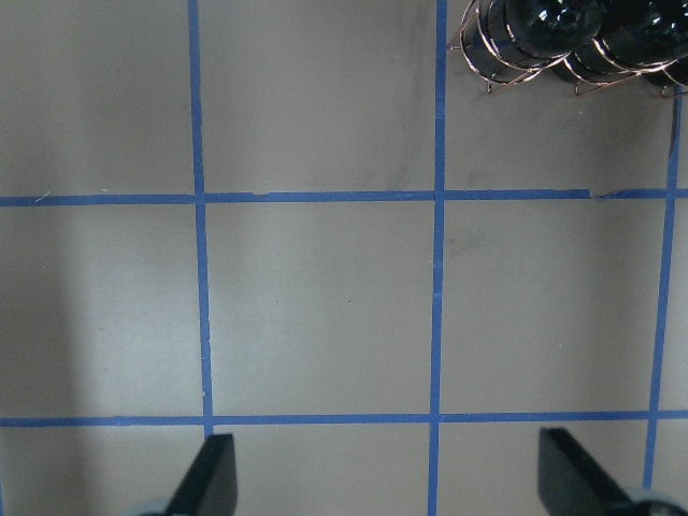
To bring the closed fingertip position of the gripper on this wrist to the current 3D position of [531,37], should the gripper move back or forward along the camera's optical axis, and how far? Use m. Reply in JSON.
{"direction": "forward", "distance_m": 0.179}

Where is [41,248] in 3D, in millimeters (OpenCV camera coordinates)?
(-320, -6, 512)

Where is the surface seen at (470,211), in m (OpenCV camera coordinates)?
(0.123, -0.045, 0.508)

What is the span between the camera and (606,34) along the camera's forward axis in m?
0.370

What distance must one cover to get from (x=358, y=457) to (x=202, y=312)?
0.231m

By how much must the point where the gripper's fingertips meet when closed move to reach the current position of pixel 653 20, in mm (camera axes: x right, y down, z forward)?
(192, -217, 170)

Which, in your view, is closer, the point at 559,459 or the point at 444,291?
the point at 559,459

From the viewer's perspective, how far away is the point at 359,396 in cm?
53.4

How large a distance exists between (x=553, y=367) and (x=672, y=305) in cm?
14.0

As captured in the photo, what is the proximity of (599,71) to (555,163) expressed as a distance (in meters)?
0.106

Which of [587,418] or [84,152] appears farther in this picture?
[587,418]

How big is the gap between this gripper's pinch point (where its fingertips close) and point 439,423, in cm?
40.6

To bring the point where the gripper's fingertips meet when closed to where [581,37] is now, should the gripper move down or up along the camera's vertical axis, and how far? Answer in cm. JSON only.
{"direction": "up", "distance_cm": 20.6}

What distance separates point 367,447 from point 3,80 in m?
0.531

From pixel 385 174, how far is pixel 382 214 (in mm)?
40

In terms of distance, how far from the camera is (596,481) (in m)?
0.114

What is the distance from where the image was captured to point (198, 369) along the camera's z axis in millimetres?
529

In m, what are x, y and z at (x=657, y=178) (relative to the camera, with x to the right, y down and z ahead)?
(0.313, -0.077, 0.504)

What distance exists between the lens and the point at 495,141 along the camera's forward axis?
1.637 ft

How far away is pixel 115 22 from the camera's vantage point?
1.584 feet

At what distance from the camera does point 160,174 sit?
50.3 centimetres

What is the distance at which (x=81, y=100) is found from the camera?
0.493 m

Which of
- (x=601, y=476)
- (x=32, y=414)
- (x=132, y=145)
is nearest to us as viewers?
(x=601, y=476)

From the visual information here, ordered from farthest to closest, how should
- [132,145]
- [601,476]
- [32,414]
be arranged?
[32,414], [132,145], [601,476]

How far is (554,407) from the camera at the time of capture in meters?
0.536

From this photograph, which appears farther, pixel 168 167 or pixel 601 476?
pixel 168 167

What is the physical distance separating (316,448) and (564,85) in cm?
45.7
